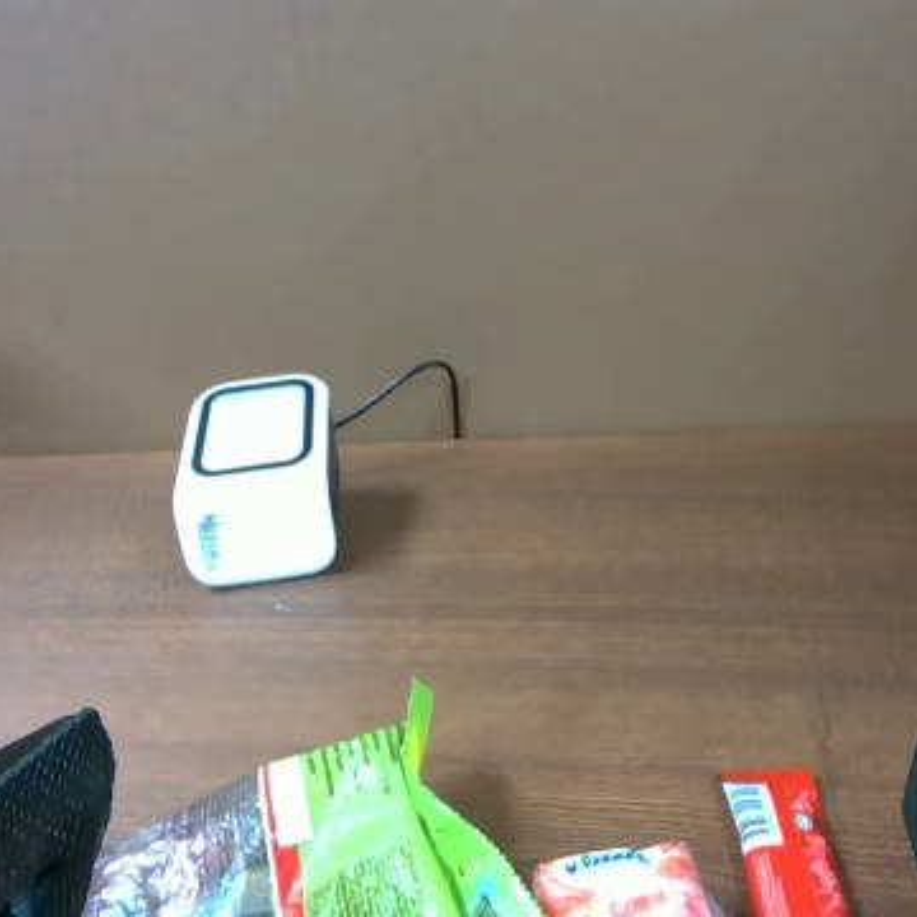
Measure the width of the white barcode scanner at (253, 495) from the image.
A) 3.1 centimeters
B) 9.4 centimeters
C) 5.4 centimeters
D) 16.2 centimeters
B)
